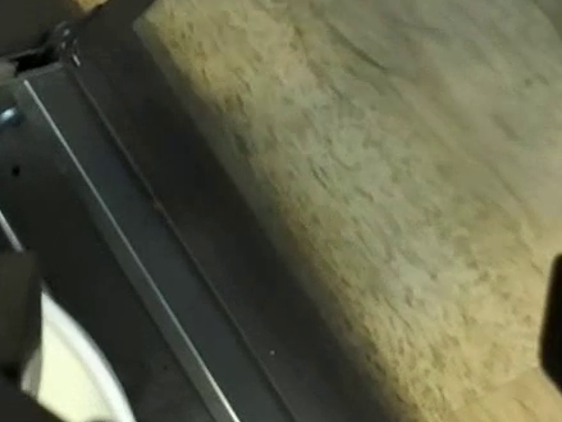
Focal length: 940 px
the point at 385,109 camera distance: 30.9 centimetres
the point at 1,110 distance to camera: 31.7 centimetres
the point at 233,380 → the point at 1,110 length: 12.1 centimetres
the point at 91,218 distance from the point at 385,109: 10.3 centimetres
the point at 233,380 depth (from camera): 30.9 centimetres
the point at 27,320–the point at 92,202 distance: 17.9 centimetres
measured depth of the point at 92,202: 30.7 centimetres
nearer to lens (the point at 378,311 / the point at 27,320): the point at 27,320
